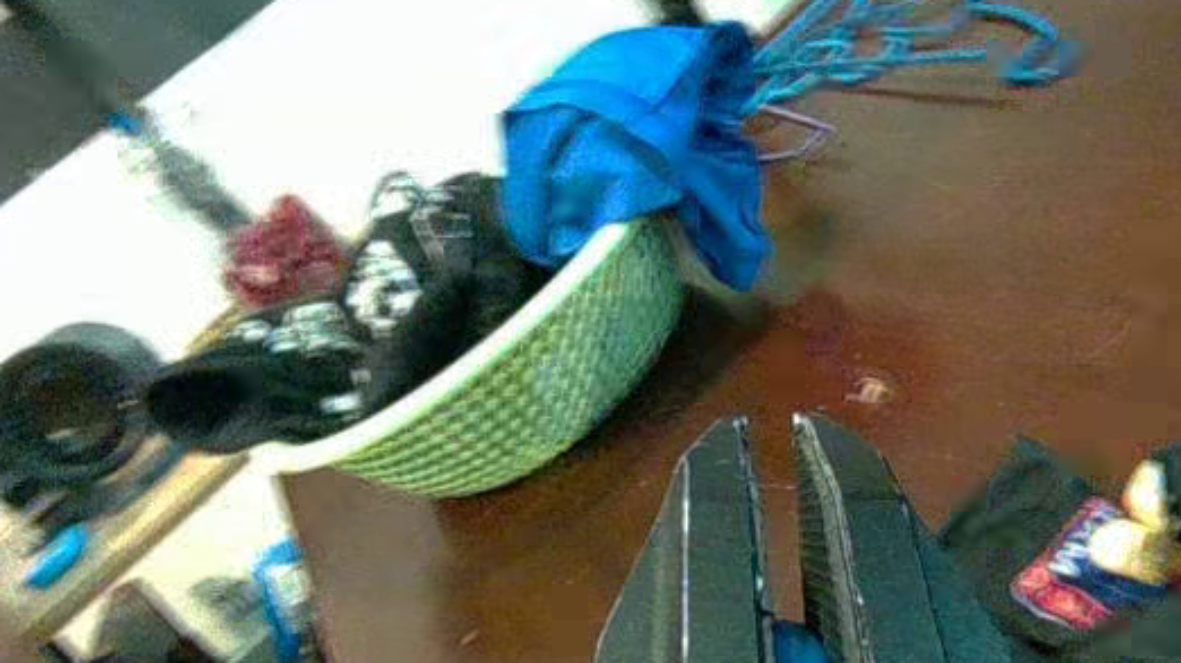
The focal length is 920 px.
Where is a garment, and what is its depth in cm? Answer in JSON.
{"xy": [630, 132], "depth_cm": 43.7}
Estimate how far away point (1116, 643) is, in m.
0.222
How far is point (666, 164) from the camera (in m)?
0.436
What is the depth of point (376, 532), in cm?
55.1
